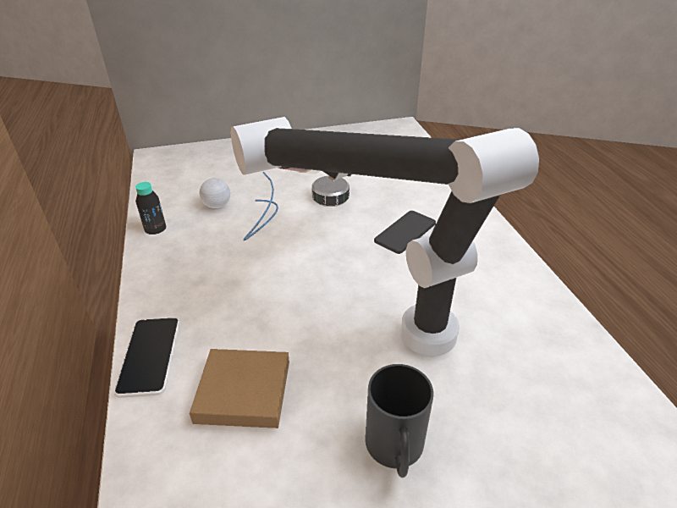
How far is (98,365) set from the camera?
1608mm

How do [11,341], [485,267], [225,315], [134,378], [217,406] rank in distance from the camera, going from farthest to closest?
[11,341], [485,267], [225,315], [134,378], [217,406]

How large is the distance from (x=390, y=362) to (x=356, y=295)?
15.9 centimetres

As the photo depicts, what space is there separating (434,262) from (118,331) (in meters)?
0.54

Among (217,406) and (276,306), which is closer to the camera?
(217,406)

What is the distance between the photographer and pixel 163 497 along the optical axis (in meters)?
0.63

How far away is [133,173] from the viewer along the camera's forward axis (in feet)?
4.12

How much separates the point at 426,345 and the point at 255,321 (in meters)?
0.29

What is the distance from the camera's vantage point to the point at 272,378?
740mm

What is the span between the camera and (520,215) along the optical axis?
2.25 m

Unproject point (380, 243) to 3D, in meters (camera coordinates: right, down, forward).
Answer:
(0.084, -0.021, 1.020)

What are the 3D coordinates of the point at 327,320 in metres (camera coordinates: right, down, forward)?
(-0.018, 0.113, 0.865)

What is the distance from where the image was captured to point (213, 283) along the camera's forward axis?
3.083 ft

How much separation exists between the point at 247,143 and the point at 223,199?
425mm

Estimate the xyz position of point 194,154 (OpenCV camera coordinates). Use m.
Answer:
(-0.378, -0.261, 1.329)

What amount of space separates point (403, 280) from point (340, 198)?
27.6cm

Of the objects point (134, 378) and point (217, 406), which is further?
point (134, 378)

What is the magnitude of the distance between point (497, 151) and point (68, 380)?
4.334 feet

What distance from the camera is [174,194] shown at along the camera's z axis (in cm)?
117.8

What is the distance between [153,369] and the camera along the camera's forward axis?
77.6 cm

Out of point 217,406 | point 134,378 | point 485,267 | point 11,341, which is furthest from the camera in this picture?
point 11,341

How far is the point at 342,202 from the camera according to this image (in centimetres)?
113.6
